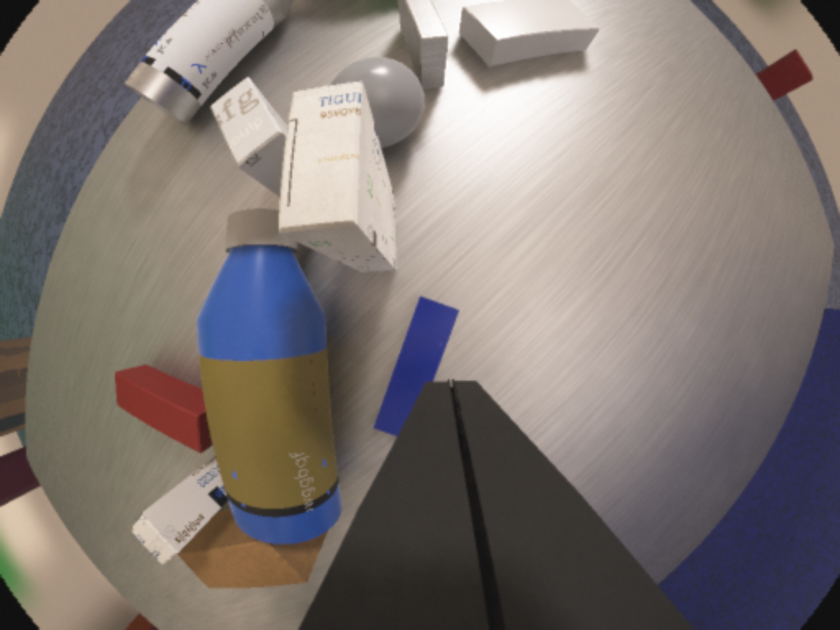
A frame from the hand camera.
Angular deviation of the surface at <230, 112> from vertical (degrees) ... 90 degrees
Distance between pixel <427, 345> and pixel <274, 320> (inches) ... 2.6 inches
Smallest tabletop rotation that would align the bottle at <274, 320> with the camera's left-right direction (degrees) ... 89 degrees
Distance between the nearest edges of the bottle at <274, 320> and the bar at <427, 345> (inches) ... 0.8 inches
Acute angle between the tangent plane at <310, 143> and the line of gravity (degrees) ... 90 degrees
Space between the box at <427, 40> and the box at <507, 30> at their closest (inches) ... 0.8 inches
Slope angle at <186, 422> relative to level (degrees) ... 1 degree
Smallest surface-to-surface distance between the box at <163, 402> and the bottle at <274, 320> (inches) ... 0.5 inches
